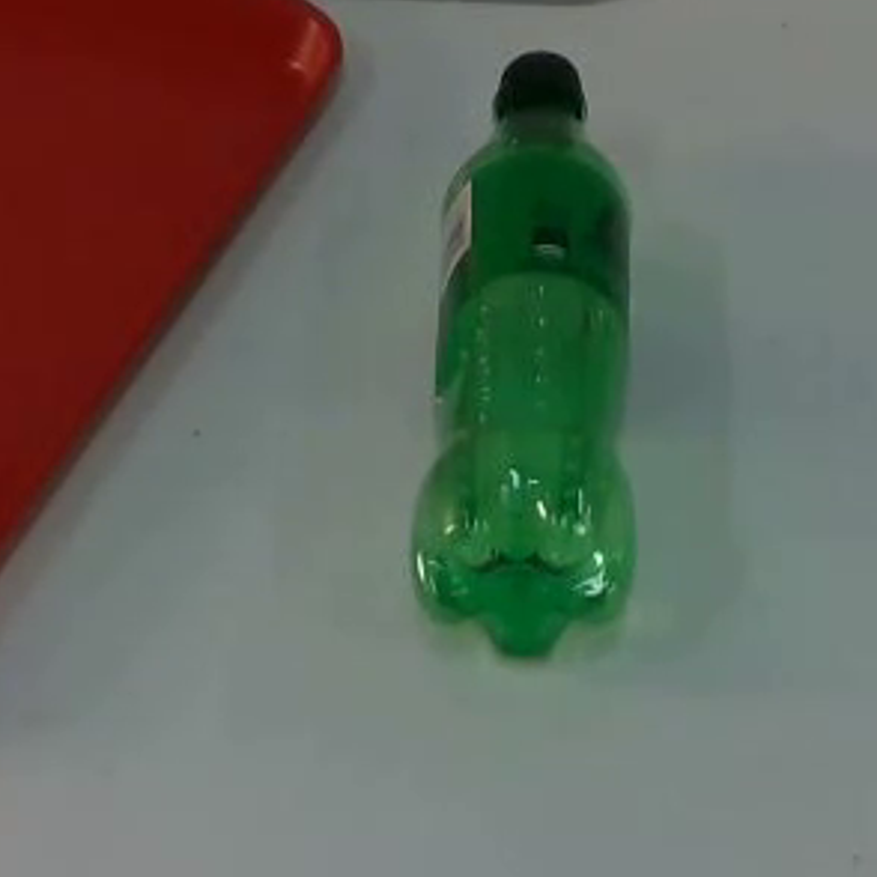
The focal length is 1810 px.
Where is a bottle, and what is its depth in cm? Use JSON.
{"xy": [523, 514], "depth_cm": 47.4}
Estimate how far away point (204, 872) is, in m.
0.463
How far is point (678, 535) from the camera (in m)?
0.533
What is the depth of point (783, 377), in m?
0.576
